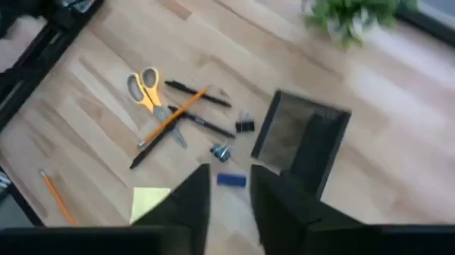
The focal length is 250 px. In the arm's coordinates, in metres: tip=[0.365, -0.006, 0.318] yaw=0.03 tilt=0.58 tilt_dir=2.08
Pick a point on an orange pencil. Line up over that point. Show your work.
Orange pencil: at (173, 115)
Spot straight below the gripper: (273, 173)
Error right in the picture ~ -0.179 m
Error up in the picture ~ 0.108 m
Picture right, in the arm's axes = (cos(yaw), sin(yaw)) = (cos(0.03), sin(0.03)) = (1.000, 0.030)
Picture up, in the arm's axes = (-sin(yaw), cos(yaw)) = (-0.030, 1.000)
Move = error right * picture right + error up * picture up = -0.179 * (1.000, 0.030) + 0.108 * (-0.030, 1.000) = (-0.182, 0.103) m
Target = tip + move = (0.365, -0.006) + (-0.182, 0.103) = (0.183, 0.097) m
Length of the move = sqrt((-0.182)**2 + 0.103**2) = 0.209 m
Already lined up (within 0.02 m)? 0.209 >= 0.02, so no
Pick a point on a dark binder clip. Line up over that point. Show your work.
Dark binder clip: at (244, 122)
Spot straight below the gripper: (273, 173)
Error right in the picture ~ -0.046 m
Error up in the picture ~ 0.088 m
Picture right, in the arm's axes = (cos(yaw), sin(yaw)) = (cos(0.03), sin(0.03)) = (1.000, 0.030)
Picture up, in the arm's axes = (-sin(yaw), cos(yaw)) = (-0.030, 1.000)
Move = error right * picture right + error up * picture up = -0.046 * (1.000, 0.030) + 0.088 * (-0.030, 1.000) = (-0.049, 0.087) m
Target = tip + move = (0.365, -0.006) + (-0.049, 0.087) = (0.316, 0.081) m
Length of the move = sqrt((-0.049)**2 + 0.087**2) = 0.100 m
Already lined up (within 0.02 m)? 0.100 >= 0.02, so no
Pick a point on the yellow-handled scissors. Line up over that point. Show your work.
Yellow-handled scissors: at (146, 88)
Spot straight below the gripper: (273, 173)
Error right in the picture ~ -0.242 m
Error up in the picture ~ 0.167 m
Picture right, in the arm's axes = (cos(yaw), sin(yaw)) = (cos(0.03), sin(0.03)) = (1.000, 0.030)
Picture up, in the arm's axes = (-sin(yaw), cos(yaw)) = (-0.030, 1.000)
Move = error right * picture right + error up * picture up = -0.242 * (1.000, 0.030) + 0.167 * (-0.030, 1.000) = (-0.247, 0.160) m
Target = tip + move = (0.365, -0.006) + (-0.247, 0.160) = (0.118, 0.154) m
Length of the move = sqrt((-0.247)**2 + 0.160**2) = 0.294 m
Already lined up (within 0.02 m)? 0.294 >= 0.02, so no
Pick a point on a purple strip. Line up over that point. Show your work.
Purple strip: at (231, 180)
Spot straight below the gripper: (273, 173)
Error right in the picture ~ -0.071 m
Error up in the picture ~ -0.012 m
Picture right, in the arm's axes = (cos(yaw), sin(yaw)) = (cos(0.03), sin(0.03)) = (1.000, 0.030)
Picture up, in the arm's axes = (-sin(yaw), cos(yaw)) = (-0.030, 1.000)
Move = error right * picture right + error up * picture up = -0.071 * (1.000, 0.030) + (-0.012) * (-0.030, 1.000) = (-0.071, -0.014) m
Target = tip + move = (0.365, -0.006) + (-0.071, -0.014) = (0.294, -0.020) m
Length of the move = sqrt((-0.071)**2 + (-0.014)**2) = 0.072 m
Already lined up (within 0.02 m)? 0.072 >= 0.02, so no
